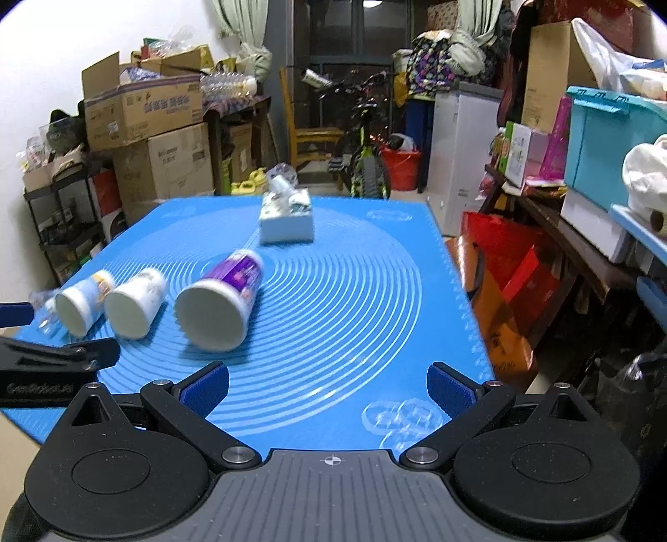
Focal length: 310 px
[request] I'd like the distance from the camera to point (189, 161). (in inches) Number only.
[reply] 45.4
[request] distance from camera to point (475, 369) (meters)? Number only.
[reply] 0.296
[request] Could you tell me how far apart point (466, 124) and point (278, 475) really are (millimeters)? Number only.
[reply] 1563
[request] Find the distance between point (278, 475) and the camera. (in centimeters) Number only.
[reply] 5.1
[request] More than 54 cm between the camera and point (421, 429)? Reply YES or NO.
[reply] NO.
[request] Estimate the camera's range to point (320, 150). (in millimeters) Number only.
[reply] 2778
